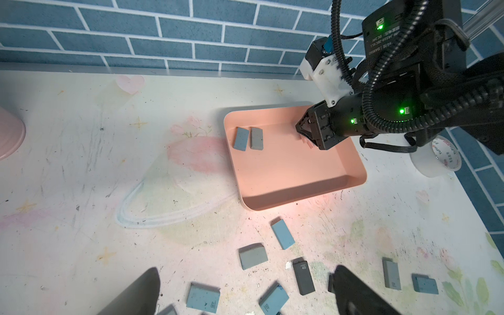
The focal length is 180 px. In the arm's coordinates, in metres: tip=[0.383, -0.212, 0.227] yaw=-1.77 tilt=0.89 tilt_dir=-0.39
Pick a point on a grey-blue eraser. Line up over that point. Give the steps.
Grey-blue eraser: pixel (242, 132)
Spot straight below the gripper: (215, 256)
Gap right in the image ≈ 0.040 m
Gap up in the image ≈ 0.220 m
Image right, in the arm's axes = (cos(yaw), sin(yaw)) = (cos(-1.77), sin(-1.77)) = (-0.198, -0.980)
Image up, in the arm's axes = (-sin(yaw), cos(yaw)) = (0.980, -0.198)
Move = gap right × image right + gap up × image up = 0.040 × (-0.198, -0.980) + 0.220 × (0.980, -0.198) = (0.208, -0.083) m
New position = tip + move = (0.383, -0.212) + (0.208, -0.083) = (0.591, -0.295) m
Length of the move = √(0.208² + (-0.083)²) = 0.224 m
Lined up to begin with (within 0.02 m)? 0.224 ≥ 0.02, so no
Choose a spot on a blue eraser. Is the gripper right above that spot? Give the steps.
Blue eraser: pixel (284, 236)
Spot straight below the gripper: (215, 256)
Gap right in the image ≈ 0.120 m
Gap up in the image ≈ 0.029 m
Image right, in the arm's axes = (cos(yaw), sin(yaw)) = (cos(-1.77), sin(-1.77)) = (-0.198, -0.980)
Image up, in the arm's axes = (-sin(yaw), cos(yaw)) = (0.980, -0.198)
Move = gap right × image right + gap up × image up = 0.120 × (-0.198, -0.980) + 0.029 × (0.980, -0.198) = (0.005, -0.123) m
New position = tip + move = (0.383, -0.212) + (0.005, -0.123) = (0.388, -0.335) m
Length of the move = √(0.005² + (-0.123)²) = 0.123 m
Lined up (within 0.02 m)? 0.123 ≥ 0.02, so no
